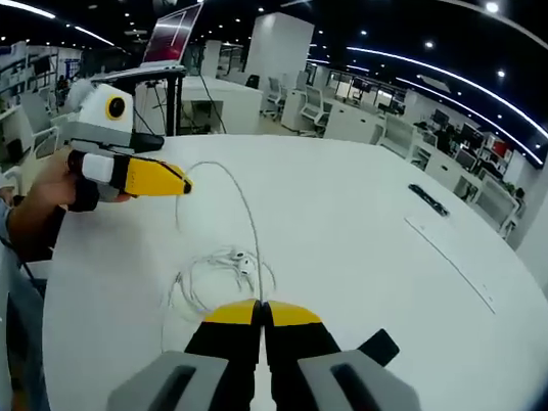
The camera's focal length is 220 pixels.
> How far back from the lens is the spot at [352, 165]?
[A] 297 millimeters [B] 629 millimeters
B
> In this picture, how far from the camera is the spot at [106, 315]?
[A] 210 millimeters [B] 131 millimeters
B
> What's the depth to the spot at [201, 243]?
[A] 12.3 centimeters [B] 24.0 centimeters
B
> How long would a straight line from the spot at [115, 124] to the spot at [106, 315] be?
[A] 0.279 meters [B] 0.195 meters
B
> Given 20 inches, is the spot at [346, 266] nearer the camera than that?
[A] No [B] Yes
B
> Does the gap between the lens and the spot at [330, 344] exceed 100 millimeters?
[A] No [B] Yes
A
